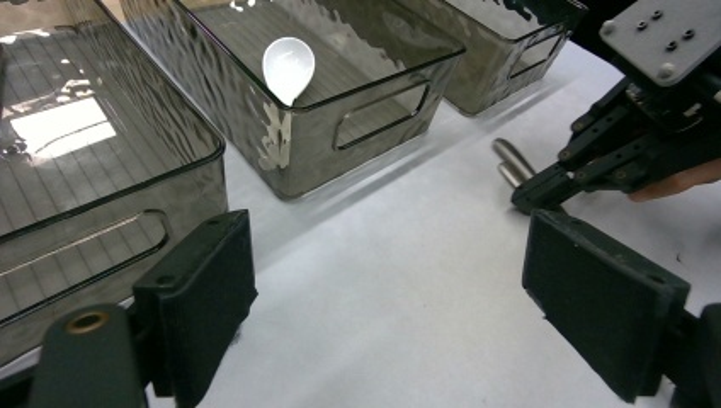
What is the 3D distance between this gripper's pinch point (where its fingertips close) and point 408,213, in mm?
146

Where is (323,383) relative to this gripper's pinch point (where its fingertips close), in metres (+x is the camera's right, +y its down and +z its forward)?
(-0.027, 0.081, 0.067)

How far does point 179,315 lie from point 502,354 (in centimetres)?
19.3

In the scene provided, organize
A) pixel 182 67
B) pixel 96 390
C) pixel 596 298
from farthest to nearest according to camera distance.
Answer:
pixel 182 67
pixel 596 298
pixel 96 390

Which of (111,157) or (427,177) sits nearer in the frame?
(111,157)

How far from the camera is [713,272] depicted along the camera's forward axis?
278 mm

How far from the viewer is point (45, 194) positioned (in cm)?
21.0

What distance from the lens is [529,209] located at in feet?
0.882

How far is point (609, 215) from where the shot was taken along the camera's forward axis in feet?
0.971

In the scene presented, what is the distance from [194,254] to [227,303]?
1.4 centimetres

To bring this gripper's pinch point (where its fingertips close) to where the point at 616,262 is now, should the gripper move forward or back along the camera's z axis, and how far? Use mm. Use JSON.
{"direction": "back", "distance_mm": 44}

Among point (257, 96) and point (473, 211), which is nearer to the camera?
point (257, 96)

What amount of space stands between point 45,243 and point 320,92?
0.762ft

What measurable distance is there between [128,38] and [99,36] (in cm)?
7.7

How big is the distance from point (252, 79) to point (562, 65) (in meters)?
0.405

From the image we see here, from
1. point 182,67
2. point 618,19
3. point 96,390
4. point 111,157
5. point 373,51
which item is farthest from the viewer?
point 373,51

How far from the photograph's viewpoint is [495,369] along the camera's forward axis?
20.1 centimetres

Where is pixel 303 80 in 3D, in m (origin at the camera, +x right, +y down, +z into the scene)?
(-0.046, -0.101, 0.300)

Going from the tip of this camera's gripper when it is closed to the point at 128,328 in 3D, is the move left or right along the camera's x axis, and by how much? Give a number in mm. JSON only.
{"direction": "left", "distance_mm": 47}

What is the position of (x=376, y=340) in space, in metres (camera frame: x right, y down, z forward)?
(0.009, 0.074, 0.199)

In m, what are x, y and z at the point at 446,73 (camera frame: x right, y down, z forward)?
(0.061, -0.093, 0.261)

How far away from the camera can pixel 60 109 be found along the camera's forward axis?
0.822 feet

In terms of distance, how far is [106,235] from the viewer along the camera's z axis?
7.89 inches

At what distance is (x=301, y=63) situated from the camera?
0.307 metres

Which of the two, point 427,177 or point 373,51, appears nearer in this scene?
point 427,177

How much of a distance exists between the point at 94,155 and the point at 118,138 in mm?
19

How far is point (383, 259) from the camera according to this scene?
0.757 ft
